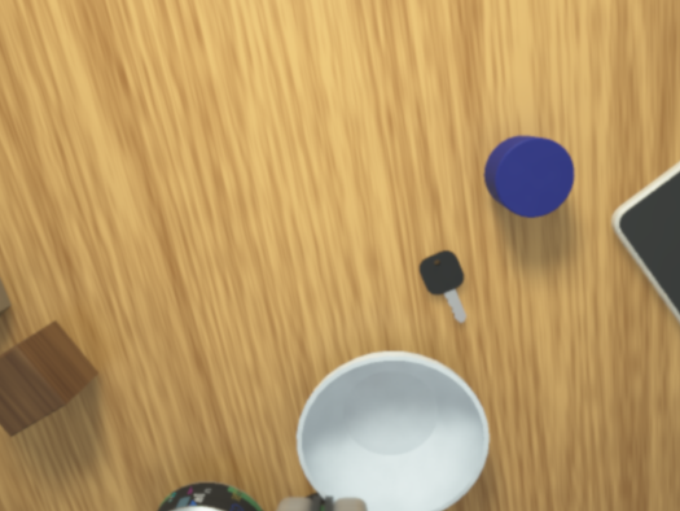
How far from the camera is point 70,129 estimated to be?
340 mm

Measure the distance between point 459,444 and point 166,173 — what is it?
0.833 feet

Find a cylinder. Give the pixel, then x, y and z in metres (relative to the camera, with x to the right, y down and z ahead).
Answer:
(529, 175), at (0.103, -0.043, 0.300)

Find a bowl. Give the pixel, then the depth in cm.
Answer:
[393,436], 37.6 cm

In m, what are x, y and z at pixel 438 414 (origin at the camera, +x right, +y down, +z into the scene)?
(0.067, 0.108, 0.370)

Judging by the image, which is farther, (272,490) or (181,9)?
(272,490)

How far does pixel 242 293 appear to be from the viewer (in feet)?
1.18

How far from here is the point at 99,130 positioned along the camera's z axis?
13.36 inches

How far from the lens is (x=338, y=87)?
0.33m

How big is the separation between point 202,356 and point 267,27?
0.21 metres

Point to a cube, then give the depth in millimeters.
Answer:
(31, 379), 332 millimeters

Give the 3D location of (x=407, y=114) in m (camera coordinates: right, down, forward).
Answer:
(0.039, -0.081, 0.328)

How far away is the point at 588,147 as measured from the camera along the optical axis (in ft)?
1.07

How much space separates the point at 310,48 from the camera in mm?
322

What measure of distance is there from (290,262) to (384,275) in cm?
6.0

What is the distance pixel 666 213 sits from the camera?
0.33m

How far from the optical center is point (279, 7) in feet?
1.04

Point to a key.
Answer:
[444, 279]
